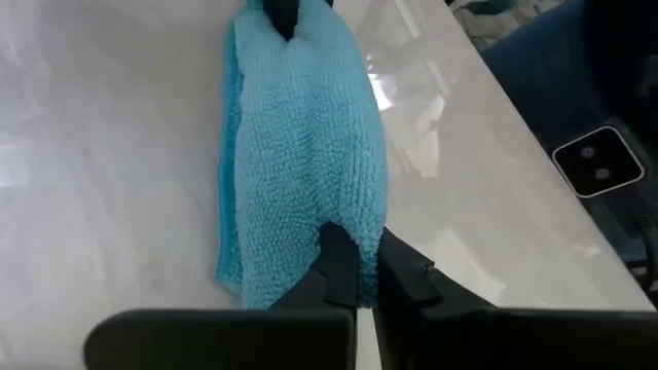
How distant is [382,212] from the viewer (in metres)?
0.101

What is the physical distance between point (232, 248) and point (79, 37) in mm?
105

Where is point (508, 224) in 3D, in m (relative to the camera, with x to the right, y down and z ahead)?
(0.110, 0.023, 0.206)

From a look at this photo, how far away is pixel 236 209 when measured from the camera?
0.119 m

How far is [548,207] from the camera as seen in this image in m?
0.235

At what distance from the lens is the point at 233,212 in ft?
0.420

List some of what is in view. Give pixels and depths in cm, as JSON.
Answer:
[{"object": "roll", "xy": [303, 154], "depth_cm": 11.4}]

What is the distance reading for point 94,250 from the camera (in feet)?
0.345

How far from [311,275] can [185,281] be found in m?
0.064

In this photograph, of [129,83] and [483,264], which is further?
[483,264]

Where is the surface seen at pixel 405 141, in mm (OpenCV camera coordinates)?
(43, -27, 194)

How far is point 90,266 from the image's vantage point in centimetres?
10.3

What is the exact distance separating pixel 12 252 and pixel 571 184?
0.326 m

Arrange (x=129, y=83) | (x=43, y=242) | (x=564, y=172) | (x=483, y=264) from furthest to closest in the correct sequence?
(x=564, y=172) → (x=483, y=264) → (x=129, y=83) → (x=43, y=242)

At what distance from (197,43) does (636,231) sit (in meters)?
0.322

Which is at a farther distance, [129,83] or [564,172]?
[564,172]

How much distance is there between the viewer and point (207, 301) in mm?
114

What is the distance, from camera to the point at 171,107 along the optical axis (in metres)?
0.137
